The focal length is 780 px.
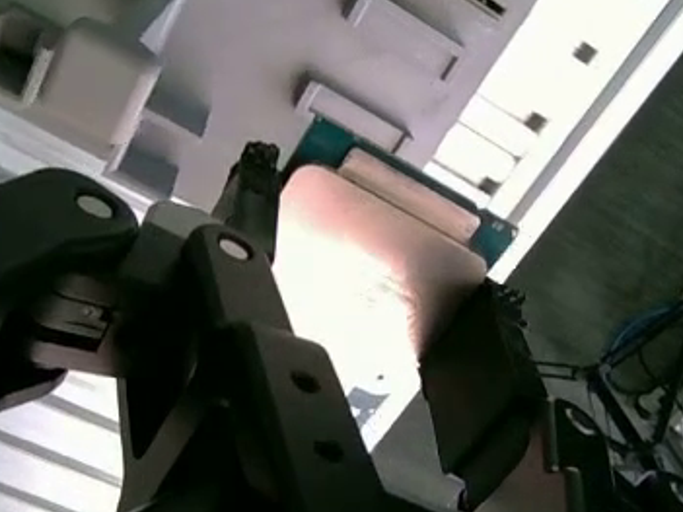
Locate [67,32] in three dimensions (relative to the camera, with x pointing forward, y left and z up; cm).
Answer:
(22.7, 8.0, 6.5)

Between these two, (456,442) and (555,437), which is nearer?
(555,437)

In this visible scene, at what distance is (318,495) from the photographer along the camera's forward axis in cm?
7.0

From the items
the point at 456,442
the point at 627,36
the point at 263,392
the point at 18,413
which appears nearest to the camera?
the point at 263,392

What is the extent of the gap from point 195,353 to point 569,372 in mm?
1387

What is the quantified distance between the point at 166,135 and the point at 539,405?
0.29 meters

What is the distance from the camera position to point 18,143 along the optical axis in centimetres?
38.4

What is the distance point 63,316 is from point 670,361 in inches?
58.56

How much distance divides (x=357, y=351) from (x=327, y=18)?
247 mm

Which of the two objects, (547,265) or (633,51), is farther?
(547,265)

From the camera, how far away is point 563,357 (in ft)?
4.90

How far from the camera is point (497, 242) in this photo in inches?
5.76

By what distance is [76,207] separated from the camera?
103mm

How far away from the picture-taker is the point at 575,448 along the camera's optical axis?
109mm

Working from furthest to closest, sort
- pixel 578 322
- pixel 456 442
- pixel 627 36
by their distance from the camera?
pixel 578 322 > pixel 627 36 > pixel 456 442

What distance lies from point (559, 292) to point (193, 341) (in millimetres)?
1393

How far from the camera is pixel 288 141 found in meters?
0.39

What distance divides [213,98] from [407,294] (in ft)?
0.83

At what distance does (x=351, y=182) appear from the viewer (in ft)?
0.46

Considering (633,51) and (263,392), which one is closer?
(263,392)

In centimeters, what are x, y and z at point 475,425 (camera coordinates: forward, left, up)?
(13.3, -2.3, -2.9)

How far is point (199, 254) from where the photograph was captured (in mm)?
105

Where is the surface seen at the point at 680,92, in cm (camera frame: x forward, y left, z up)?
(127.1, -54.0, 25.9)
